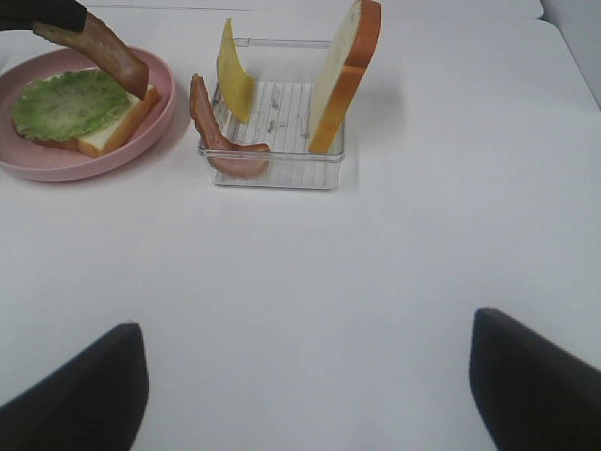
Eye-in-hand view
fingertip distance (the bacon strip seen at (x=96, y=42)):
41 cm
